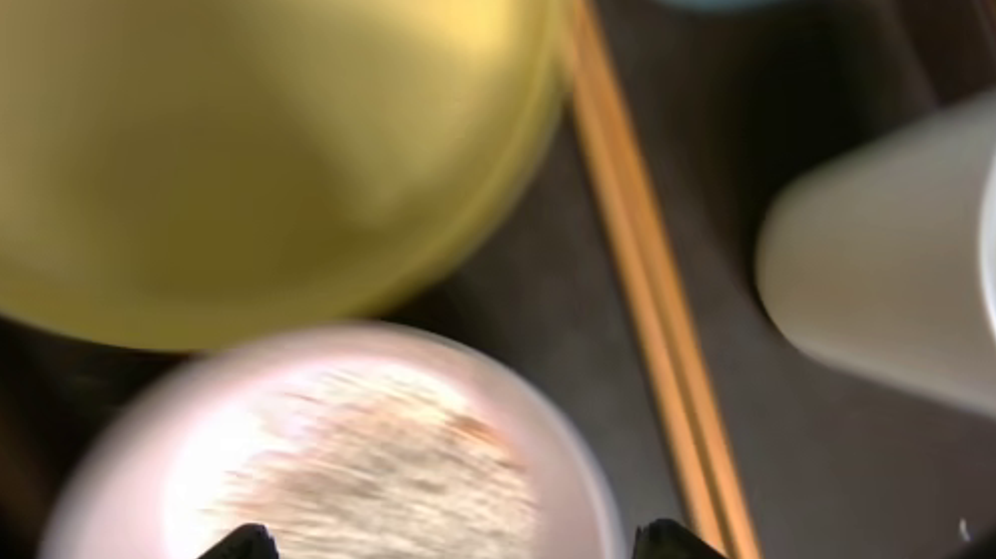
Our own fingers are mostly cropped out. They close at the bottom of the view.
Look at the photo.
[INFO] the yellow plate at column 179, row 153 fingertip range: 0.13 m.
